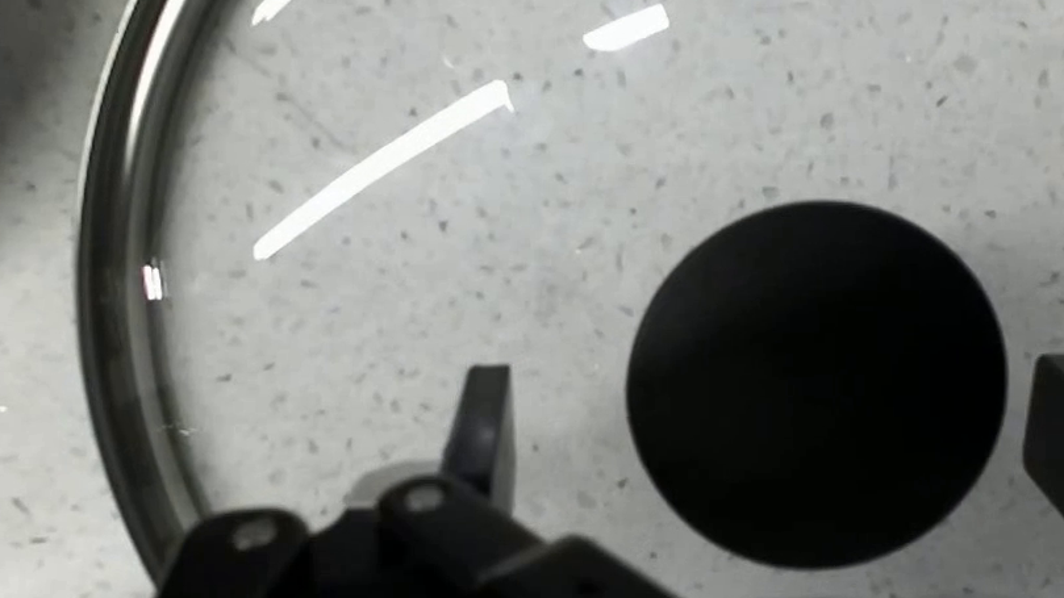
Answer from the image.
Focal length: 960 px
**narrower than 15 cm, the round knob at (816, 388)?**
yep

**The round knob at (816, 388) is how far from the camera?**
15.2 cm

